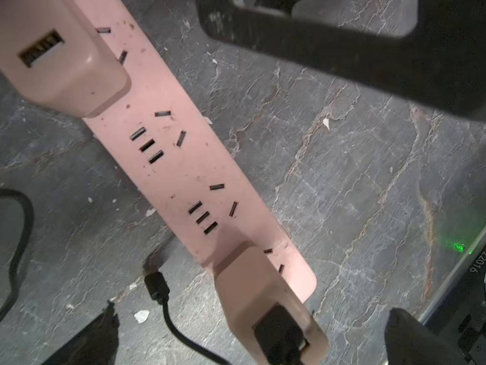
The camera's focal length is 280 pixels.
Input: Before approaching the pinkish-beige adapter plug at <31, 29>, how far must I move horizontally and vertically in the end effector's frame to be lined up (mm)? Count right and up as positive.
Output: (-62, 86)
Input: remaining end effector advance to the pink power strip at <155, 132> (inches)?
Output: 2.4
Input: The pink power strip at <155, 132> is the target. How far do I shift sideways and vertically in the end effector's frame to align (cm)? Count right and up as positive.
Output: (-4.5, 4.5)
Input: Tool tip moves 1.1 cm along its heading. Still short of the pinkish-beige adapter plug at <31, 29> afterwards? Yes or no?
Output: yes
